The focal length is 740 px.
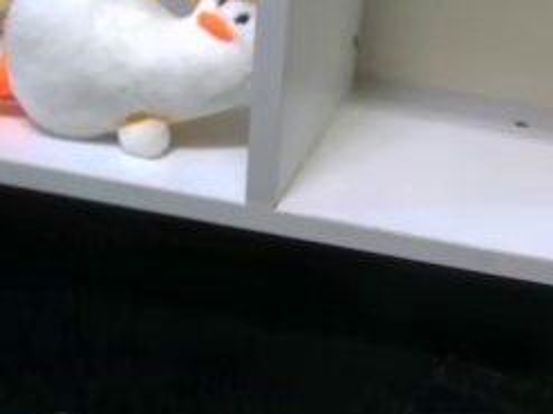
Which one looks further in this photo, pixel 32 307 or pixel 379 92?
pixel 379 92

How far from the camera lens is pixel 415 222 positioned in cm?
31.8

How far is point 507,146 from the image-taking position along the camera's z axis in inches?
16.00

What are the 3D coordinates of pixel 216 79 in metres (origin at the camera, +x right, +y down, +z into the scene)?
(-0.024, -0.056, 0.337)

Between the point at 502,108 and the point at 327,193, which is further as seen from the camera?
the point at 502,108

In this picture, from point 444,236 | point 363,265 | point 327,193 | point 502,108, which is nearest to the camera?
point 444,236

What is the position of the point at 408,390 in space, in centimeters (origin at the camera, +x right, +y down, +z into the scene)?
(6.4, 8.9, 35.1)

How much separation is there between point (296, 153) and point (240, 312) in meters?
0.105

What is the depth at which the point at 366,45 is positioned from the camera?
0.479 m

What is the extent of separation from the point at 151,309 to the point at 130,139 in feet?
0.320

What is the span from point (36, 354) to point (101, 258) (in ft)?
0.279

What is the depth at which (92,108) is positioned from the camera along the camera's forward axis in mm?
353

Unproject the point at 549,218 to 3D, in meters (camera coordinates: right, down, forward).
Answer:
(0.128, 0.005, 0.329)

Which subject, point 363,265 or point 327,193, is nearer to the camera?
point 327,193

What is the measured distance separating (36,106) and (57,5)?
47mm

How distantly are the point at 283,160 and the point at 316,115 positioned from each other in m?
0.063

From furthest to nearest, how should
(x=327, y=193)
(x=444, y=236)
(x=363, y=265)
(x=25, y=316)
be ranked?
(x=363, y=265) → (x=25, y=316) → (x=327, y=193) → (x=444, y=236)

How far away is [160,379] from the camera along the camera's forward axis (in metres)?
0.357

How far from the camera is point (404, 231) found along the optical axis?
30.9 cm

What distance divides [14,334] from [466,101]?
0.288 metres

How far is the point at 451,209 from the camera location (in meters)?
0.332

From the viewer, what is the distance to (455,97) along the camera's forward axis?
0.473 m

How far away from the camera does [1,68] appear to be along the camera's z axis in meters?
0.381
